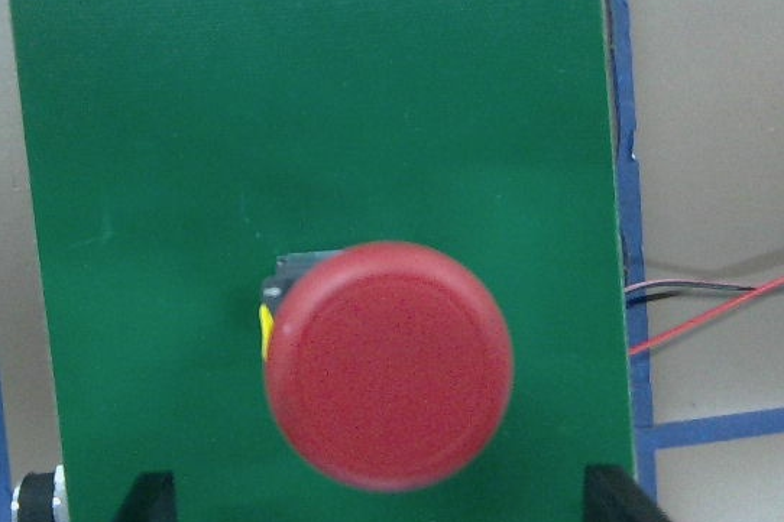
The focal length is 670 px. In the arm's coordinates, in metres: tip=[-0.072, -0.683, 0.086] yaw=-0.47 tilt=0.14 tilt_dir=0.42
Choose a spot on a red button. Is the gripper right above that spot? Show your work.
Red button: at (388, 368)
Spot straight below the gripper: (366, 463)
Offset right in the image ≈ -0.001 m
Offset up in the image ≈ 0.033 m
Image right, in the arm's axes = (cos(yaw), sin(yaw)) = (cos(-0.47), sin(-0.47)) = (0.892, -0.453)
Image up, in the arm's axes = (-sin(yaw), cos(yaw)) = (0.453, 0.892)
Move = offset right · image right + offset up · image up = -0.001 · (0.892, -0.453) + 0.033 · (0.453, 0.892) = (0.014, 0.030) m
Target = tip + move = (-0.072, -0.683) + (0.014, 0.030) = (-0.058, -0.653) m
Length of the move = √(0.014² + 0.030²) = 0.033 m
Lined up (within 0.02 m)? 0.033 ≥ 0.02, so no
